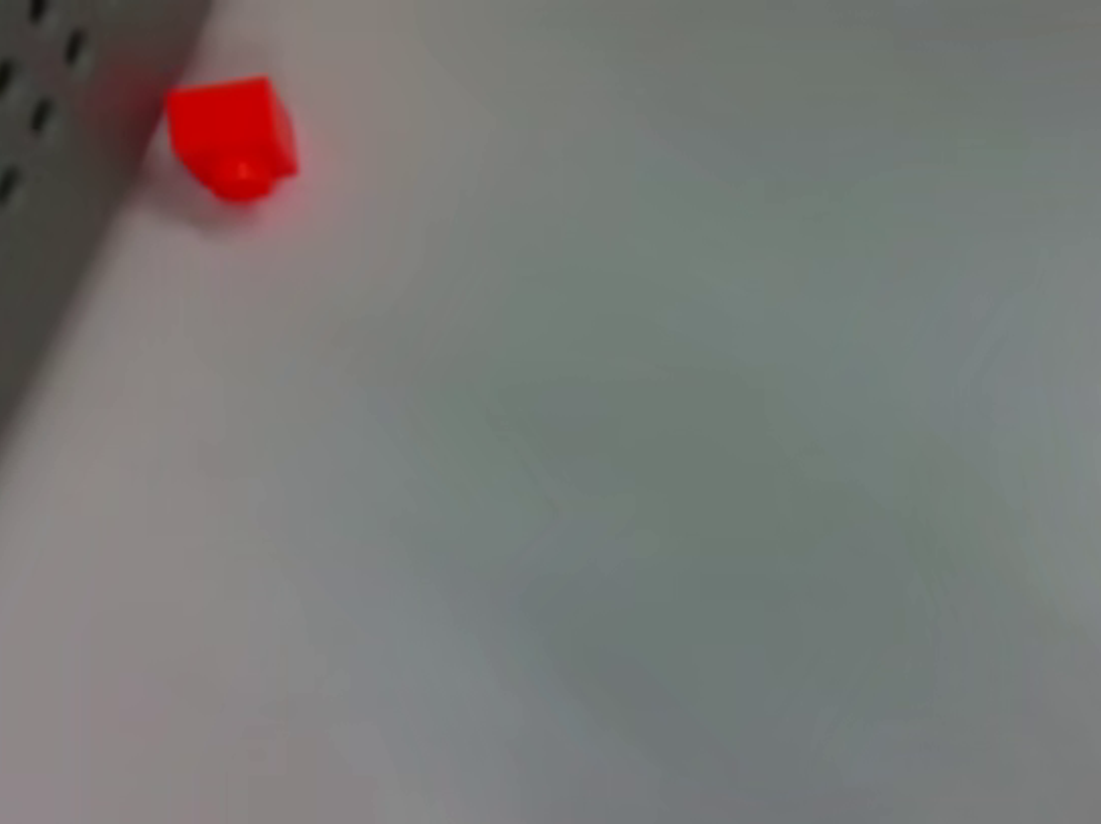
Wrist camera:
For my lab report, what is the width of the small red stud brick at pixel 228,129?
approximately 1.8 centimetres
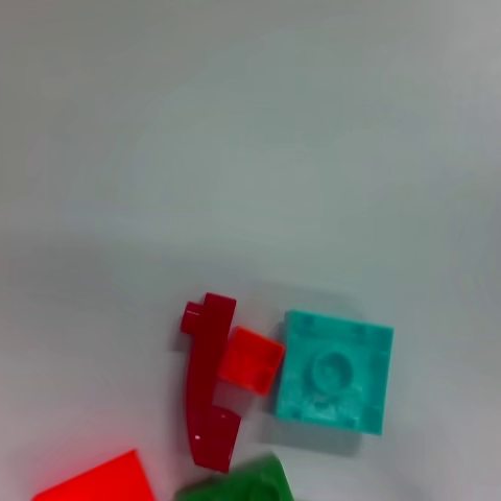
For my lab report, what is the width of the green block at pixel 336,359?
approximately 3.2 centimetres
